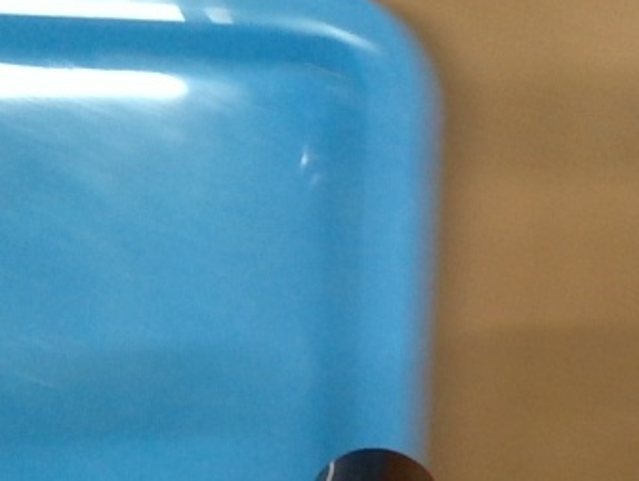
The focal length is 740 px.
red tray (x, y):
Can't see any red tray.
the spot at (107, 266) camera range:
275 mm.
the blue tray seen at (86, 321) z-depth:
280 mm.
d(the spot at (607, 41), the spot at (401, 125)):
81 mm.
